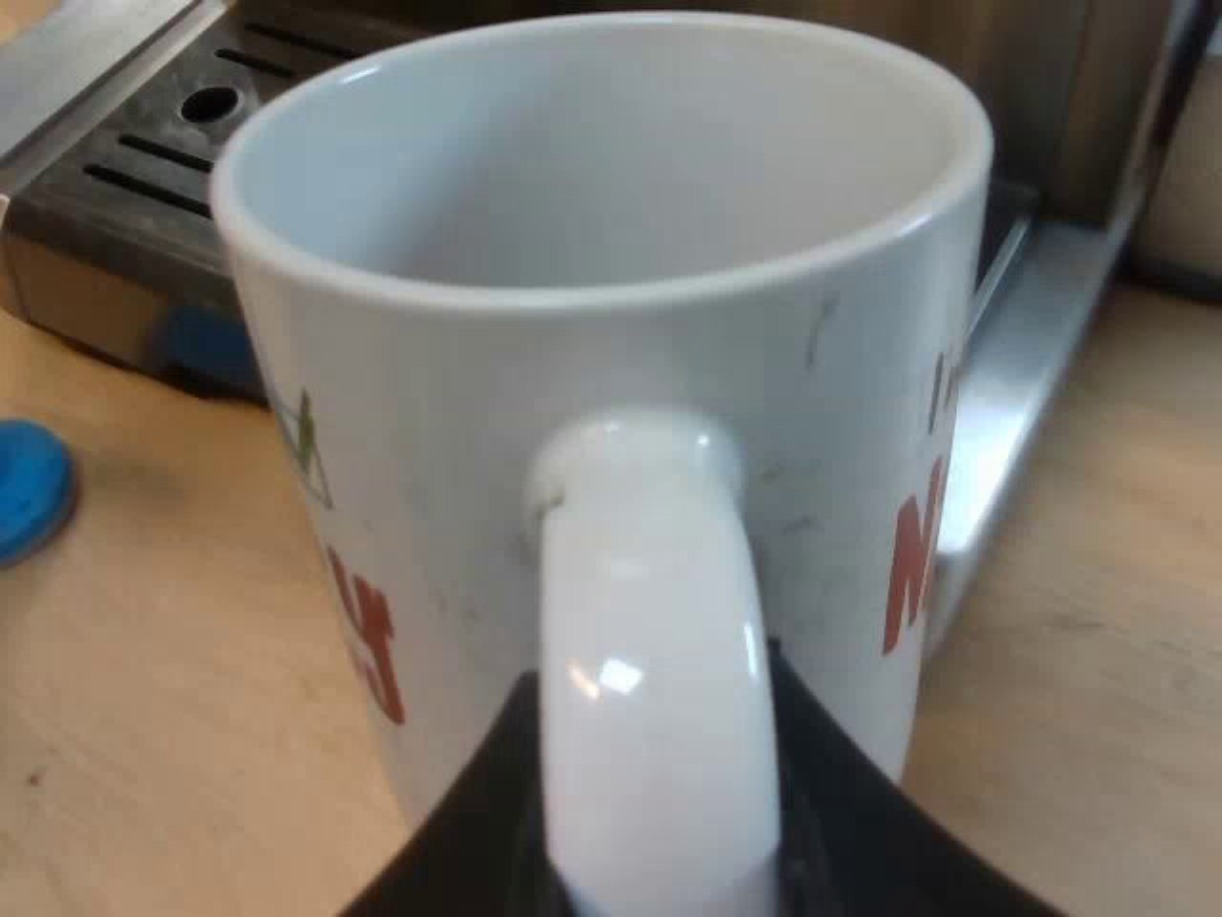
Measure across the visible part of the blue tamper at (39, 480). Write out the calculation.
Real size ≈ 3.9 cm
Opposite edges: (39, 425), (39, 549)
Size in the image = 549 − 425 = 124 px
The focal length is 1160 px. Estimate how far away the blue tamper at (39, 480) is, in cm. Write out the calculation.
Distance = focal length × real size / size in the image = 1160 × 3.9 / 124 = 36.5 cm
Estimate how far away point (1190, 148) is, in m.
0.338
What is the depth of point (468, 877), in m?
0.072
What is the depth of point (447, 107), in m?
0.156
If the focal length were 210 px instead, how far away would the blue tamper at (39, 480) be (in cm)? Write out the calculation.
Distance = focal length × real size / size in the image = 210 × 3.9 / 124 = 6.6 cm
